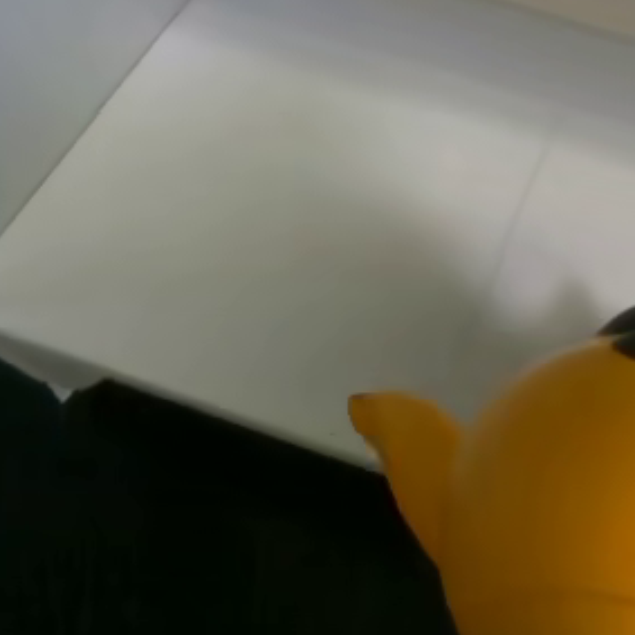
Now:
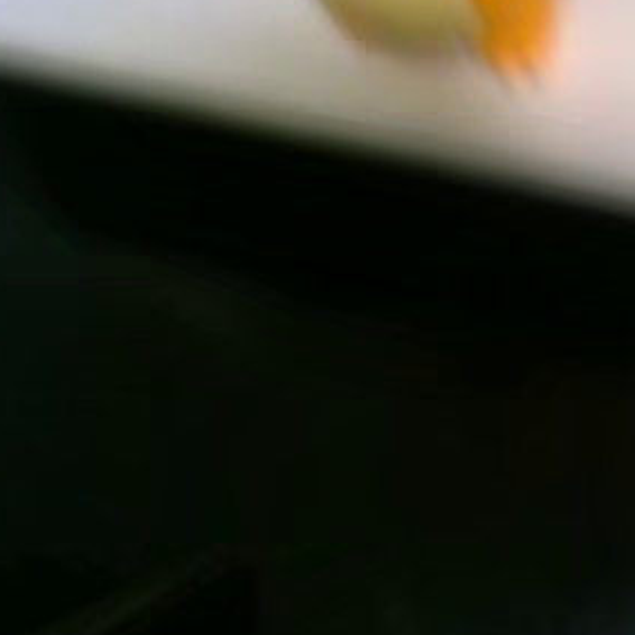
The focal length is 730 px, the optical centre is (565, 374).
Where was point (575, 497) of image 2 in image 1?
out of view
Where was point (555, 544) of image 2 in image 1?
out of view
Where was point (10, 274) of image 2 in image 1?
[150, 562]
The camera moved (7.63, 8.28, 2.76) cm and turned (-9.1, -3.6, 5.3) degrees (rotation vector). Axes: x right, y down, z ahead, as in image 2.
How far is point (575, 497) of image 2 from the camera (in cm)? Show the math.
Match in image 1: out of view, so can't triangulate
Estimated depth ~ 25.6 cm
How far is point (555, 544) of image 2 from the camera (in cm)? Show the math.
Match in image 1: out of view, so can't triangulate
Estimated depth ~ 25.1 cm
